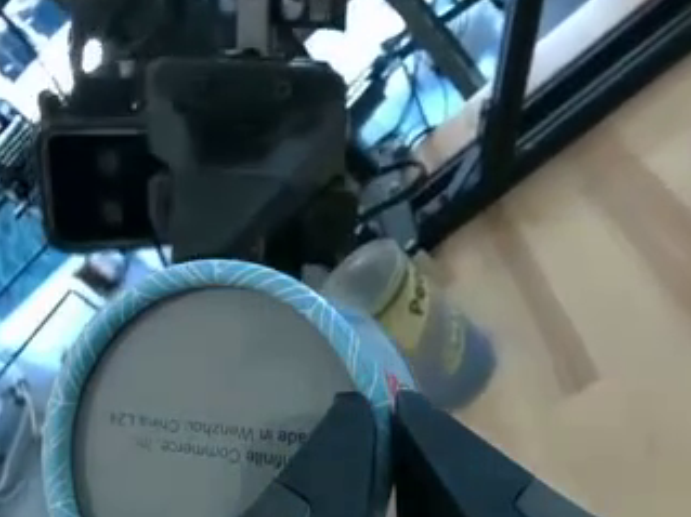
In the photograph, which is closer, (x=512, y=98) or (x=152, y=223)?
(x=152, y=223)

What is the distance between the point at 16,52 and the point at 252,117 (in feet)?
12.823

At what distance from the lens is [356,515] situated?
66mm

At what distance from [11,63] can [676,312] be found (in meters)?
3.908

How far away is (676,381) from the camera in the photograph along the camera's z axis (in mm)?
342

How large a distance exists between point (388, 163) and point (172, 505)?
52.9cm

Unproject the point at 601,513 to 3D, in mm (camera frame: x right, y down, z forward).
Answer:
(119, 119, 324)

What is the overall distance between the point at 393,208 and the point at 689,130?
0.233 m

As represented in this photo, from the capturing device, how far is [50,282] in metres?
4.167

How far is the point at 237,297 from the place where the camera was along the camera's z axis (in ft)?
0.389

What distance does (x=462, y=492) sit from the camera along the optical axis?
72 mm

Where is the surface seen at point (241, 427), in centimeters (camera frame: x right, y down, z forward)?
(-1.7, 2.8, 11.4)

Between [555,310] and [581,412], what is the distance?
80mm

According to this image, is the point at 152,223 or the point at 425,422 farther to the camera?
the point at 152,223

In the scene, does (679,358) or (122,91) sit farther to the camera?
(679,358)

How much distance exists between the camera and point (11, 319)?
13.768 ft

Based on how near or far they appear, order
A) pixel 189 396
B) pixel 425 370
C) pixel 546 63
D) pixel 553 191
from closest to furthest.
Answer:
pixel 189 396 < pixel 425 370 < pixel 553 191 < pixel 546 63

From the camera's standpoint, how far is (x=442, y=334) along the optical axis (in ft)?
1.359

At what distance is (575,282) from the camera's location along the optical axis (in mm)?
436

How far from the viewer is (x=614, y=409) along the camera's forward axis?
35.6cm

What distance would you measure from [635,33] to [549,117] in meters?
0.085

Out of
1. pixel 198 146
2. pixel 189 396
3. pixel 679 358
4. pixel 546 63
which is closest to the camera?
pixel 189 396

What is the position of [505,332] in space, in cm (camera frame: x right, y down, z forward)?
(10.1, 4.7, 44.8)
